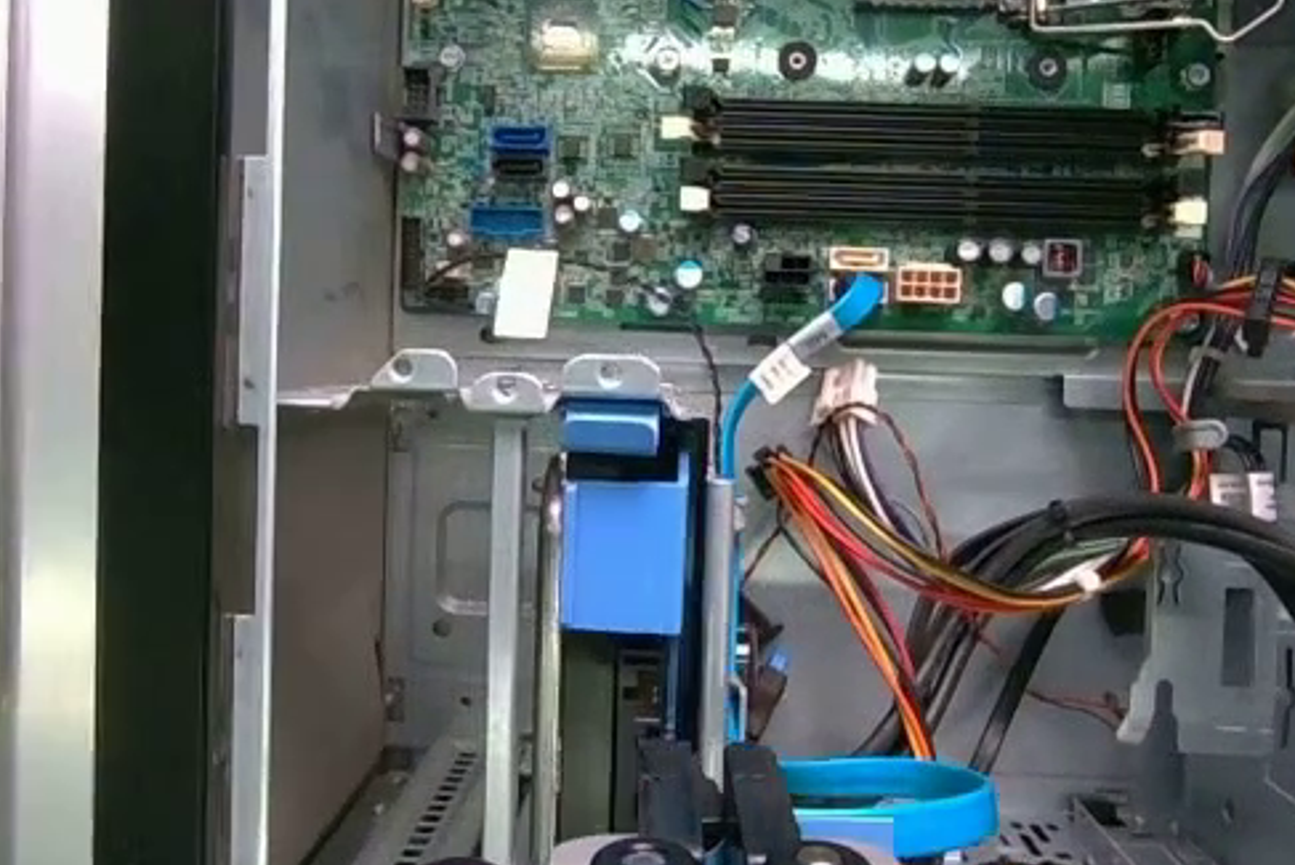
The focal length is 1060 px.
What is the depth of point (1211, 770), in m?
0.303
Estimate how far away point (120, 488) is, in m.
0.168
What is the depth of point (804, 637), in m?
0.335
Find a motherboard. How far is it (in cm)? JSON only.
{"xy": [788, 9], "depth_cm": 31.7}
